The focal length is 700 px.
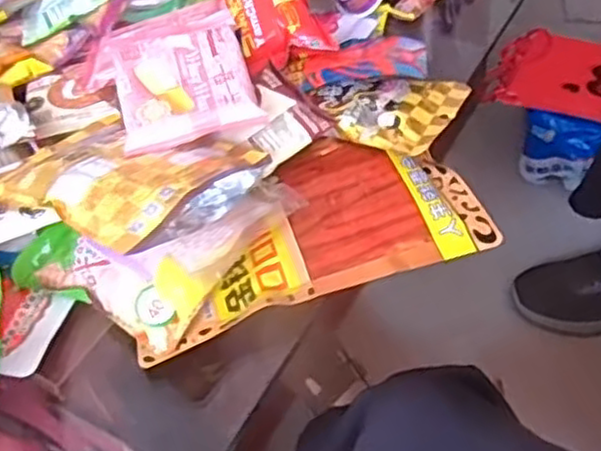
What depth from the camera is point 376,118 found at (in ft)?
1.827

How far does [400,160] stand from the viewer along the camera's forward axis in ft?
1.773

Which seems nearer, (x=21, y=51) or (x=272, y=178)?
(x=272, y=178)

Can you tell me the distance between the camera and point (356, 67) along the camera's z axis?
58.9 cm

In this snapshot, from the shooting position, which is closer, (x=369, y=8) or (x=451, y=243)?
(x=451, y=243)

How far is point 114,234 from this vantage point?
0.451 meters

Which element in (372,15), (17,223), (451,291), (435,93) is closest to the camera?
(17,223)

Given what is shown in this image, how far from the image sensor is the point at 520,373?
92.0 cm

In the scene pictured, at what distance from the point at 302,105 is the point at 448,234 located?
154 mm

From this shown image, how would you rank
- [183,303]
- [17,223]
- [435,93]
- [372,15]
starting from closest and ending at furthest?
[183,303] → [17,223] → [435,93] → [372,15]

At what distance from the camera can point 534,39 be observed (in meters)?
1.087

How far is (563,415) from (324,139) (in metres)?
0.530

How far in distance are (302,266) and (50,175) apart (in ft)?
0.633

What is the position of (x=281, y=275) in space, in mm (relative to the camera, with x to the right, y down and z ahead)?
(-13, 34, 494)

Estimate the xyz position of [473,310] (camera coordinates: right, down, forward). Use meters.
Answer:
(0.232, 0.112, 0.951)

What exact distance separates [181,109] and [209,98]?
0.074 feet

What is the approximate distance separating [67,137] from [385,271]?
288 millimetres

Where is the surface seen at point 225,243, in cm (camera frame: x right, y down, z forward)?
(-5.1, 1.1, 48.3)

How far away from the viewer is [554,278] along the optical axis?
960 millimetres

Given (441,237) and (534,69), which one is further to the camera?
(534,69)

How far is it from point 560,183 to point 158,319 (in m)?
0.776

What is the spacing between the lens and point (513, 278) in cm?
97.3

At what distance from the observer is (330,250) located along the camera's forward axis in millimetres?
501
